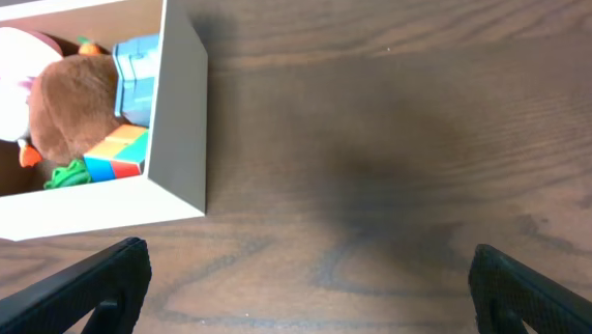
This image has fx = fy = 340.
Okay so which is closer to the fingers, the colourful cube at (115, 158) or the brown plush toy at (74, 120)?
colourful cube
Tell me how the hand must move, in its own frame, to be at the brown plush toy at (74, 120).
left: 185 mm / down: 21 mm / forward: 177 mm
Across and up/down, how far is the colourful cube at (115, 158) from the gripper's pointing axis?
left: 143 mm / down: 42 mm
